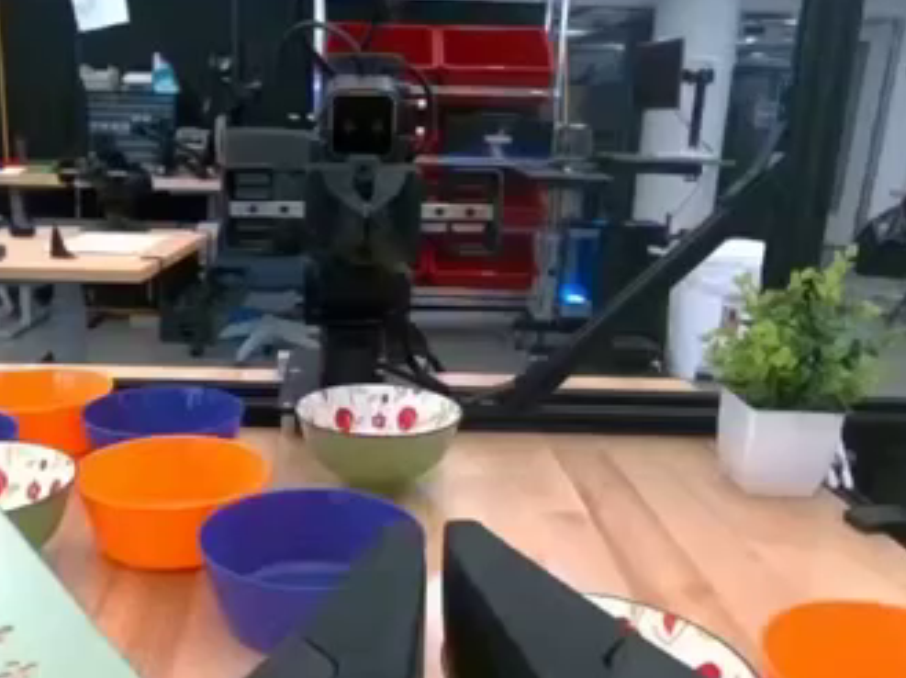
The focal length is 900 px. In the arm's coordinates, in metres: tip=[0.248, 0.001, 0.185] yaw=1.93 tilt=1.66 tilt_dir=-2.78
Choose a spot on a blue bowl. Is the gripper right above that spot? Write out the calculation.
Blue bowl: at (285, 541)
Spot straight below the gripper: below the image
Offset right in the image ≈ -0.047 m
Offset up in the image ≈ 0.382 m
Image right, in the arm's axes = (cos(yaw), sin(yaw)) = (cos(1.93), sin(1.93)) = (-0.352, 0.936)
Image up, in the arm's axes = (-sin(yaw), cos(yaw)) = (-0.936, -0.352)
Move = offset right × image right + offset up × image up = -0.047 × (-0.352, 0.936) + 0.382 × (-0.936, -0.352) = (-0.341, -0.178) m
New position = tip + move = (0.248, 0.001) + (-0.341, -0.178) = (-0.093, -0.177) m
Length of the move = √((-0.341)² + (-0.178)²) = 0.385 m
Lined up (within 0.02 m)? 0.385 ≥ 0.02, so no
